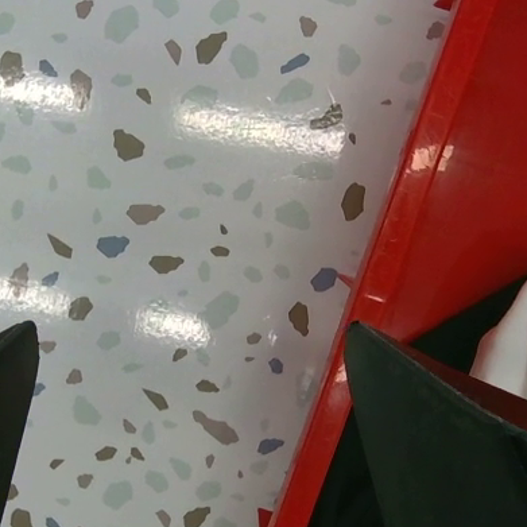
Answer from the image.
[request] Advance the TCP 100 mm along its approach direction: would it remain short of the red tray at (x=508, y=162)? Write 1 for yes and 0 for no.
[reply] 1
[request] Left or right: where is the red tray relative to the jaws?
[reply] right
